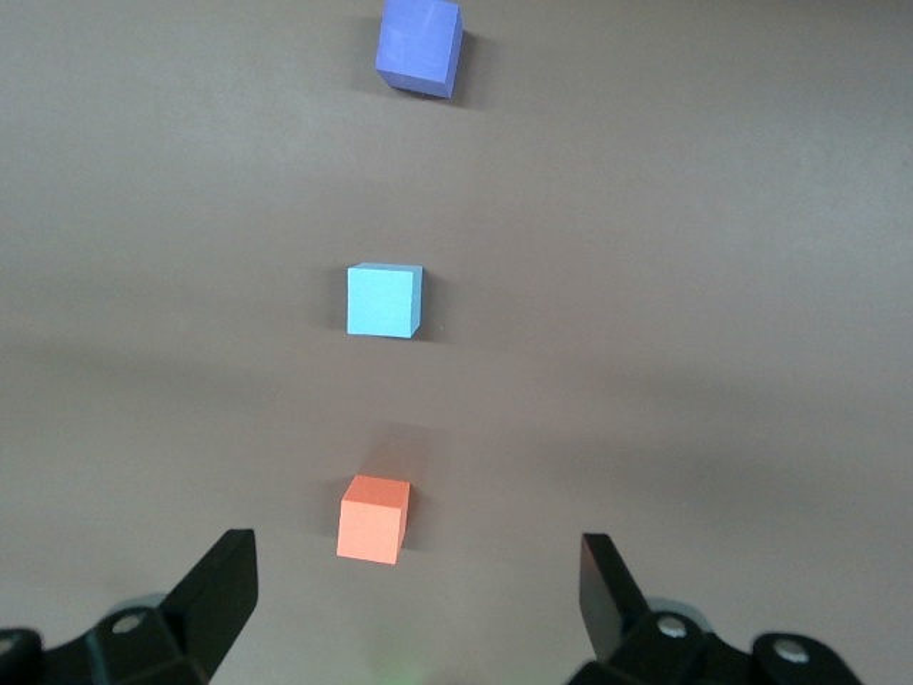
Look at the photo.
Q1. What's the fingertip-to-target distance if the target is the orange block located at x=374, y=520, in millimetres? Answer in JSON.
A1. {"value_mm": 414}

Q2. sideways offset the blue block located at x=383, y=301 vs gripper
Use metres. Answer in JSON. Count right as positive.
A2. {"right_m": -0.05}

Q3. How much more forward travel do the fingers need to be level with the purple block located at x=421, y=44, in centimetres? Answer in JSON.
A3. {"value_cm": 32}

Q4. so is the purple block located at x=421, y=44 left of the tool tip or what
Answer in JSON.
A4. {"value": true}

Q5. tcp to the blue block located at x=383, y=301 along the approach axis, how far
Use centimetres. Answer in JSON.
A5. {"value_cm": 34}

